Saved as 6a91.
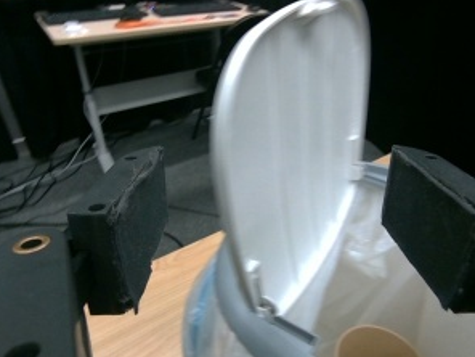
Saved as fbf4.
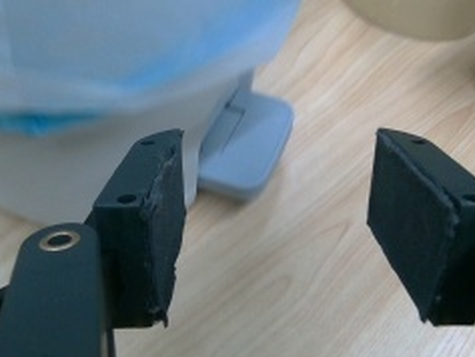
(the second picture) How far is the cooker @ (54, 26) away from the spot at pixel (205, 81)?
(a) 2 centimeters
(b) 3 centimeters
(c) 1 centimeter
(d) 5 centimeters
d
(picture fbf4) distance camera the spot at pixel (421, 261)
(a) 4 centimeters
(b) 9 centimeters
b
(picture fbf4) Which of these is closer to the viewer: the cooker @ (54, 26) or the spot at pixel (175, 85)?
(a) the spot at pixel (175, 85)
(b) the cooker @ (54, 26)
b
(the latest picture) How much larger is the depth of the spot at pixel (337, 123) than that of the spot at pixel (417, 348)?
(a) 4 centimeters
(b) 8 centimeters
b
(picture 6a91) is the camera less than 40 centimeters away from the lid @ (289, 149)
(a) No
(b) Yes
b
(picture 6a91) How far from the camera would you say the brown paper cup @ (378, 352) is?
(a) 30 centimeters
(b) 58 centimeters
a
